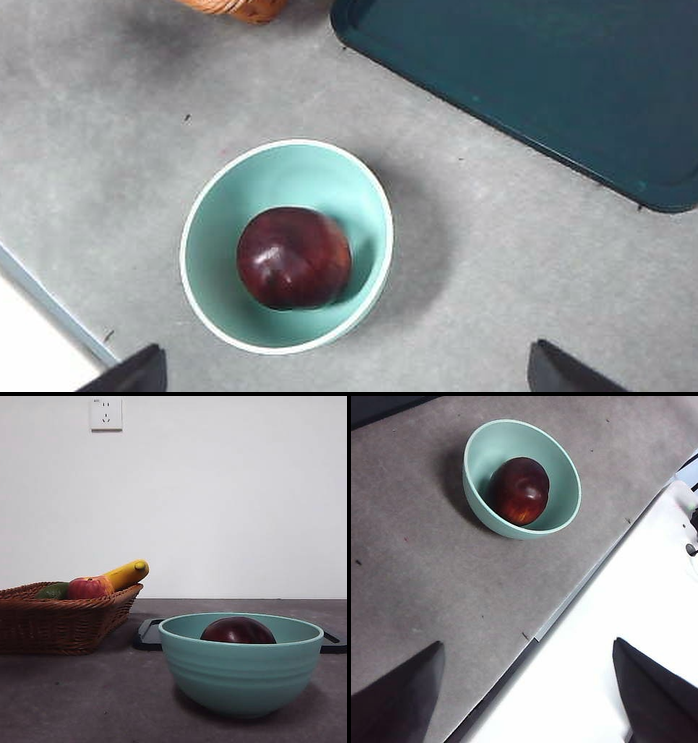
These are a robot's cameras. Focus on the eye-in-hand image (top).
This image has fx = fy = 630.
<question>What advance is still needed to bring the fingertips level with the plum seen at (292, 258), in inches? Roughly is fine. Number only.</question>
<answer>8</answer>
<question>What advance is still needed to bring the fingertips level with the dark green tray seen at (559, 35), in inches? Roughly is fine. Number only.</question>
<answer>12</answer>
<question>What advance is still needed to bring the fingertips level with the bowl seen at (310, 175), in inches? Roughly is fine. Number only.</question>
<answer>10</answer>
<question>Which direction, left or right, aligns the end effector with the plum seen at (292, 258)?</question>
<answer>left</answer>
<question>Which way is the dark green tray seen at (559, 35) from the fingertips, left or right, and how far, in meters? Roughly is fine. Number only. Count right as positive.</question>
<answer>0.13</answer>
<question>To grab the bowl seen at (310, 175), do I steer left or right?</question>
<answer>left</answer>
